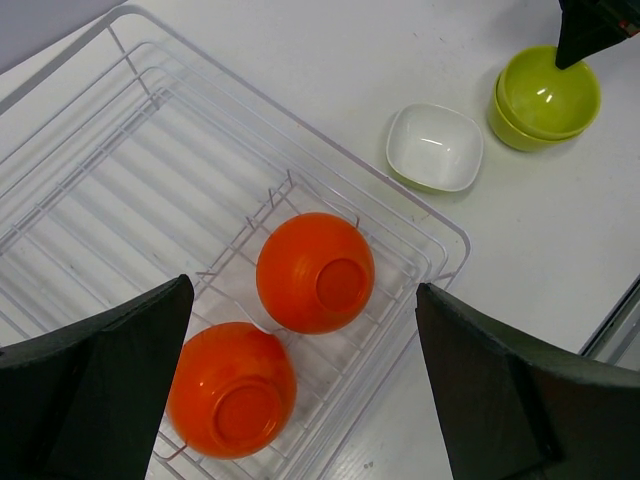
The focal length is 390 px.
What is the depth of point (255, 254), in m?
0.42
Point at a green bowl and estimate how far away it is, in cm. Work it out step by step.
Location: (552, 102)
Edge pixels: (504, 71), (593, 118)
Size in the image = √((593 − 504)² + (118 − 71)²) = 101 px
Physical size ≈ 10.9 cm
Distance from the camera = focal length × physical size / size in the image = 390 × 10.9 / 101 = 42.1 cm
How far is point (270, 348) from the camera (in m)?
0.32
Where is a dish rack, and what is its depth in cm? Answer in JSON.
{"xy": [161, 169], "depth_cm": 45.0}
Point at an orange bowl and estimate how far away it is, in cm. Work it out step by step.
Location: (314, 272)
Edge pixels: (315, 213), (315, 333)
Size in the image = 333 − 213 = 120 px
Physical size ≈ 10.3 cm
Distance from the camera = focal length × physical size / size in the image = 390 × 10.3 / 120 = 33.5 cm
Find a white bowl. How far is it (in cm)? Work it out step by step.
Location: (434, 144)
Edge pixels: (387, 141), (482, 154)
Size in the image = √((482 − 387)² + (154 − 141)²) = 96 px
Physical size ≈ 10.5 cm
Distance from the camera = focal length × physical size / size in the image = 390 × 10.5 / 96 = 42.7 cm
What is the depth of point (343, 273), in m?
0.32
